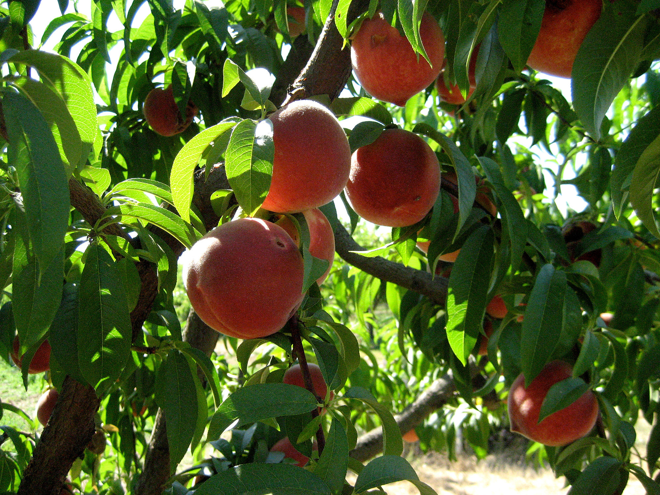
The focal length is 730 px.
[INFO] distance camera to the surface at (411, 163): 57 centimeters
[INFO] camera range to the green leaf at (101, 320): 48 centimeters
[INFO] the peach at (245, 278) camera range: 46 centimeters
[INFO] the surface at (393, 192) z-depth: 58 centimeters
[INFO] the surface at (213, 273) depth (from camera): 46 centimeters
[INFO] depth to the surface at (165, 15): 72 centimeters
